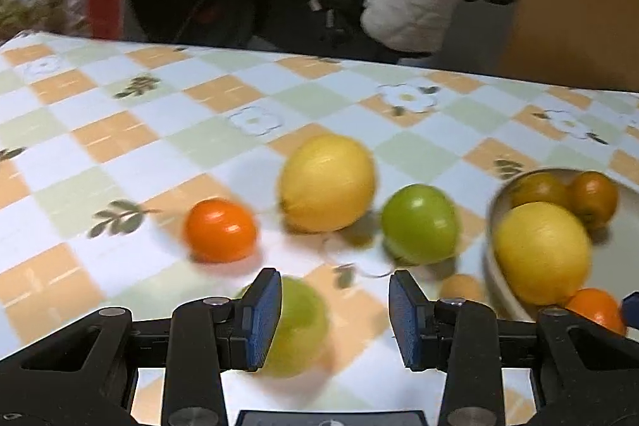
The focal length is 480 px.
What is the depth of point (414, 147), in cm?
38.3
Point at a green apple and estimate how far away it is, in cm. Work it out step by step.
Position in the image: (419, 216)
Opposite edges: (412, 184), (428, 263)
Apparent size = sqrt((428 - 412)^2 + (263 - 184)^2) = 81 px
Real size ≈ 4.6 cm
Depth = focal length * real size / apparent size = 480 * 4.6 / 81 = 27.3 cm
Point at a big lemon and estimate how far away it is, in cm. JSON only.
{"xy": [541, 244], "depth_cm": 23.5}
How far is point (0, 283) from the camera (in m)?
0.21
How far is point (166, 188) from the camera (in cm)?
30.2
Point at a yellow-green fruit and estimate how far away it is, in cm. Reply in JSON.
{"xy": [299, 342], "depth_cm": 19.1}
